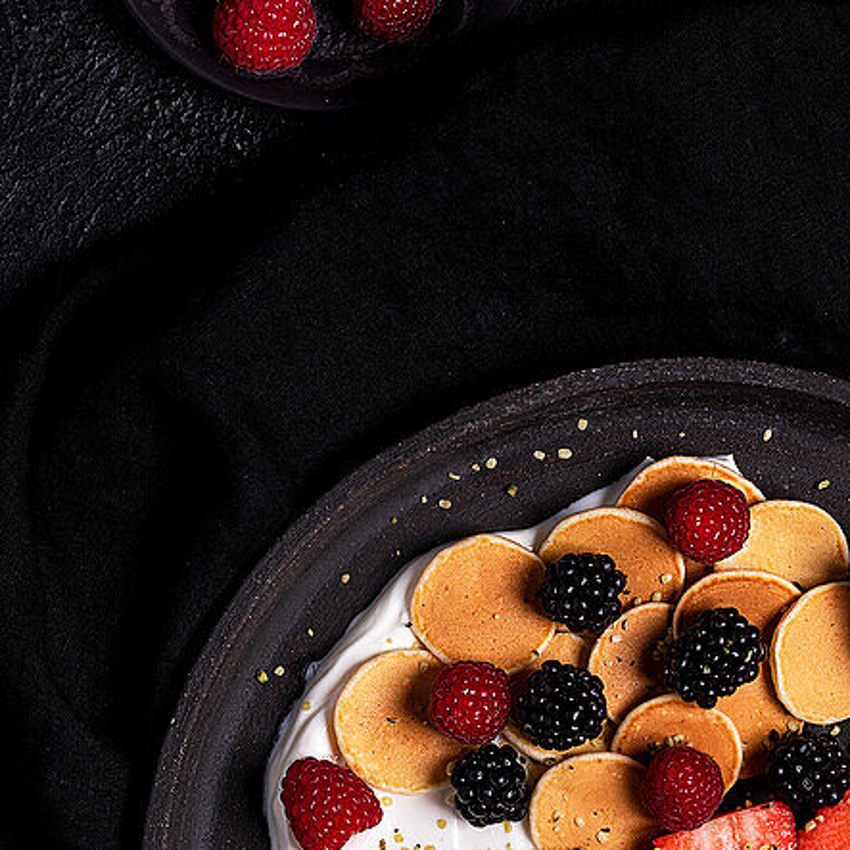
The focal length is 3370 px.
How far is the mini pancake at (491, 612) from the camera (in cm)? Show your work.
Endpoints: (412, 624), (555, 624)
Real size ≈ 3.7 cm
Size in pixels = 555 − 412 = 143 px
Distance = focal length × real size / size in pixels = 3370 × 3.7 / 143 = 87.2 cm
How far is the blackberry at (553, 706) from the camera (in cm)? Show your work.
Endpoints: (512, 706), (607, 706)
Real size ≈ 2.4 cm
Size in pixels = 607 − 512 = 95 px
Distance = focal length × real size / size in pixels = 3370 × 2.4 / 95 = 85.1 cm
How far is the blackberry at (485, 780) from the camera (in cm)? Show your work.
Endpoints: (491, 743), (491, 825)
Real size ≈ 2.1 cm
Size in pixels = 825 − 743 = 82 px
Distance = focal length × real size / size in pixels = 3370 × 2.1 / 82 = 86.3 cm
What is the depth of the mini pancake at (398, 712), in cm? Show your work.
Endpoints: (400, 650), (400, 793)
Real size ≈ 3.7 cm
Size in pixels = 793 − 650 = 143 px
Distance = focal length × real size / size in pixels = 3370 × 3.7 / 143 = 87.2 cm
